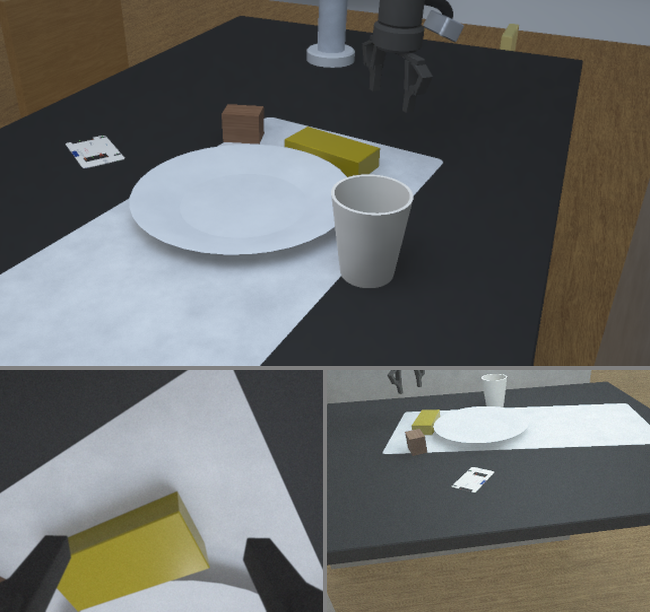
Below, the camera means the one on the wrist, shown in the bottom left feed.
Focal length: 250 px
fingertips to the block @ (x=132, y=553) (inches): 3
